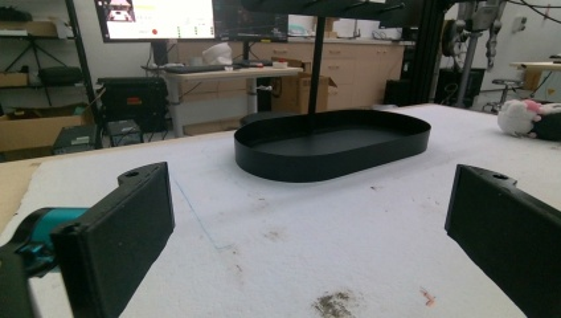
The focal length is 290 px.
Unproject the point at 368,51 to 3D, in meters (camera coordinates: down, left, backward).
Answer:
(-1.142, -0.928, -3.030)

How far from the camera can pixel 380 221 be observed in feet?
0.779

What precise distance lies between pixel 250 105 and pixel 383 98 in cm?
194.2

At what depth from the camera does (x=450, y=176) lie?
12.69 inches

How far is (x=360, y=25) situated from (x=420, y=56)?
1.808 meters

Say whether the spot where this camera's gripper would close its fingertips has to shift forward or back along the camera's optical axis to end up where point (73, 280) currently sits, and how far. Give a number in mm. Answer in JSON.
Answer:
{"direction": "back", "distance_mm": 59}

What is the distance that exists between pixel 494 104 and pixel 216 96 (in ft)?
10.939

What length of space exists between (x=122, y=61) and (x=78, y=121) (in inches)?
33.83

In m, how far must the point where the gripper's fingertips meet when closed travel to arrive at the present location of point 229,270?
0.105

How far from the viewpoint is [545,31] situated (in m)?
3.687

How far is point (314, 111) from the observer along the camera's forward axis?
444 mm

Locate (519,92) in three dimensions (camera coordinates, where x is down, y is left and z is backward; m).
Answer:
(-0.872, -3.108, -3.711)

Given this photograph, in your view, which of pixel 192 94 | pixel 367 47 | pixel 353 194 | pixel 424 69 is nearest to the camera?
pixel 353 194

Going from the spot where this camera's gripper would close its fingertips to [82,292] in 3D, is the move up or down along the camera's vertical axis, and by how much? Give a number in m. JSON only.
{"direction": "down", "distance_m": 0.018}

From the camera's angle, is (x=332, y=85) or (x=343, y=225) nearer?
(x=343, y=225)

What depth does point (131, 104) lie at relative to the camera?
252.6 cm

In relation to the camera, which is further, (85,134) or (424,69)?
(424,69)

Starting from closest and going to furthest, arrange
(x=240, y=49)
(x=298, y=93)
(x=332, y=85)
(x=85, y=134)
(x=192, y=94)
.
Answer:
(x=85, y=134) → (x=192, y=94) → (x=240, y=49) → (x=298, y=93) → (x=332, y=85)

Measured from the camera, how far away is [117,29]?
1398 millimetres

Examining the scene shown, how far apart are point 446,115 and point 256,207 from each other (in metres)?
0.529

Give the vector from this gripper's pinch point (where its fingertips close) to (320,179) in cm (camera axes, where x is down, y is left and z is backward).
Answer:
(1.4, -3.3, -19.3)

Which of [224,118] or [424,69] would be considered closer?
[424,69]

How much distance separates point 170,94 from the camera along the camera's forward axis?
176.2 centimetres

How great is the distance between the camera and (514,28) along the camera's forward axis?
383.4 centimetres

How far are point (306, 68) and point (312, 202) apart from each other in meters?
2.569

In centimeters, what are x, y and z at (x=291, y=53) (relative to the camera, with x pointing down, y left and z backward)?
(-93.8, -9.8, -255.6)

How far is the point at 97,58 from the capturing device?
251.6cm
